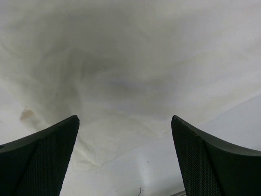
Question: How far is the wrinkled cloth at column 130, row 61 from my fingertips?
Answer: 52 mm.

